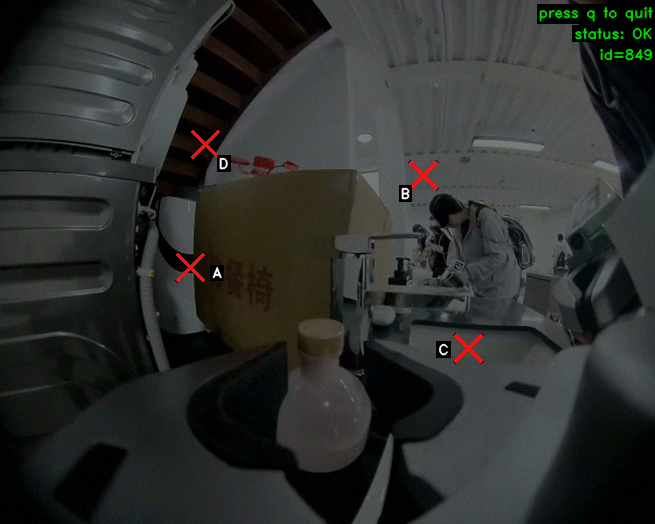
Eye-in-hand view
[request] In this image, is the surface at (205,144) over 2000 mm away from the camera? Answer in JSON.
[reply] {"estimate": false}
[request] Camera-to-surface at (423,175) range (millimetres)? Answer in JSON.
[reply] {"estimate_mm": 3449}
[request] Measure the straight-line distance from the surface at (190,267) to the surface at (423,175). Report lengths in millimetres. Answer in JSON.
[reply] {"estimate_mm": 4558}
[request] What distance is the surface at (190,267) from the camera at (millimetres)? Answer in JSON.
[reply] {"estimate_mm": 740}
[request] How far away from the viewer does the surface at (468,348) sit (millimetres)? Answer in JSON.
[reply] {"estimate_mm": 236}
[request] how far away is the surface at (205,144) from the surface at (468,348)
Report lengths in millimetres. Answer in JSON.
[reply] {"estimate_mm": 2114}
